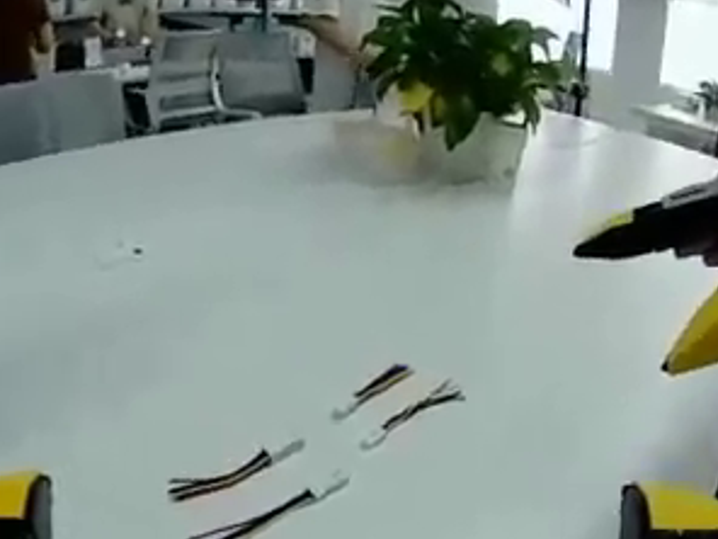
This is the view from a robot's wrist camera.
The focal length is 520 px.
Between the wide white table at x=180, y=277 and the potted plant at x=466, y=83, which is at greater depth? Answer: the potted plant
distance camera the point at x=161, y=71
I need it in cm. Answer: 277.8 centimetres
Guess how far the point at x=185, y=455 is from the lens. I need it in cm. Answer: 29.8 centimetres
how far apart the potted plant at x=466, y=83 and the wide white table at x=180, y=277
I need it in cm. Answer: 53.9 centimetres
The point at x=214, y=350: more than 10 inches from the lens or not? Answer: yep
